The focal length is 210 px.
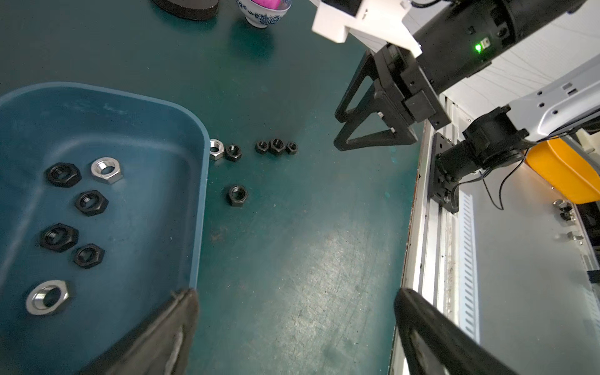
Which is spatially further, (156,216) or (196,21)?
(196,21)

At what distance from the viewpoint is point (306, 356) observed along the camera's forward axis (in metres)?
0.23

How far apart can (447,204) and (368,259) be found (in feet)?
0.76

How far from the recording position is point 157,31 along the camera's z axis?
32.9 centimetres

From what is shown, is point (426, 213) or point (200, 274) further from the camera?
point (426, 213)

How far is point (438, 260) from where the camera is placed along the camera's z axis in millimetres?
356

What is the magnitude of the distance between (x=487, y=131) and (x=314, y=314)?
0.41 meters

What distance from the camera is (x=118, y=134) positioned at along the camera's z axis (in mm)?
240

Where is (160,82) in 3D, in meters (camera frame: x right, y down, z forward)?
(-0.192, -0.131, 0.294)

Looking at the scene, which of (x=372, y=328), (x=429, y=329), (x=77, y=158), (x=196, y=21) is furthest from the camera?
(x=196, y=21)

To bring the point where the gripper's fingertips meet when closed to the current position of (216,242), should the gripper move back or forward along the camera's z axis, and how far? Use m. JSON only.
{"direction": "forward", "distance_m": 0.144}

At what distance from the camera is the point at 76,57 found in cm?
26.3

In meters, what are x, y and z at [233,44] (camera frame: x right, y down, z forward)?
(-0.115, -0.234, 0.382)

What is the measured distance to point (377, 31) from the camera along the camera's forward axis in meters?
0.16

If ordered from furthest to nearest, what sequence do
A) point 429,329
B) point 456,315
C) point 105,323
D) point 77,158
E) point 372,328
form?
point 456,315
point 372,328
point 77,158
point 105,323
point 429,329

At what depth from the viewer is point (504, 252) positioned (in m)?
0.44

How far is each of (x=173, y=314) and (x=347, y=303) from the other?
0.791 feet

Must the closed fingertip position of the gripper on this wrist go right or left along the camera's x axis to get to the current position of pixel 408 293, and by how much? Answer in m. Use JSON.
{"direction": "right", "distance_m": 0.047}

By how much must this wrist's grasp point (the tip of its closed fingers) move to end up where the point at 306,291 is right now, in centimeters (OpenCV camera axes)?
(1.2, 7.4, 15.9)

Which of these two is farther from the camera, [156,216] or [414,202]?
[414,202]

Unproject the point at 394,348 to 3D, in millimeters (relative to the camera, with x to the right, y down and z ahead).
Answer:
(125, 199, 268)

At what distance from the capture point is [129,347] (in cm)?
6.2

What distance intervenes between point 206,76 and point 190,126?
0.457ft

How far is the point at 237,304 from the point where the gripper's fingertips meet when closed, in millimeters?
159

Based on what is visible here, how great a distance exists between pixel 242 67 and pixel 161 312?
37.4 cm

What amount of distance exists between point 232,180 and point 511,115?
0.46 meters

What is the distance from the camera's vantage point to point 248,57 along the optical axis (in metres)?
0.38
